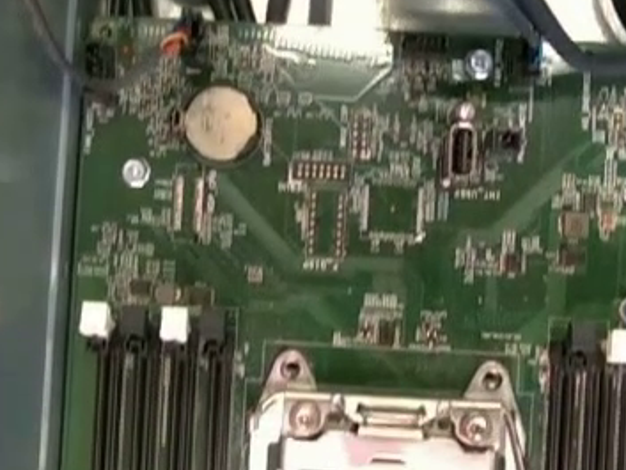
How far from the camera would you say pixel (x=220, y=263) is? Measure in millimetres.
Roughly 197 millimetres from the viewpoint.
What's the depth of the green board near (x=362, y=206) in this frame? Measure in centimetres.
It's roughly 19.7 centimetres from the lens.
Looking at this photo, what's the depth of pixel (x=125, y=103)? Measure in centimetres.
It's about 20.0 centimetres away.
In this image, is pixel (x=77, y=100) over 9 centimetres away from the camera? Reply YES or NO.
YES
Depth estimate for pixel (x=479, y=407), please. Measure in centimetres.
About 18.8 centimetres.
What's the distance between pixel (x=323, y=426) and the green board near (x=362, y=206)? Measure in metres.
It comes to 0.061 metres.
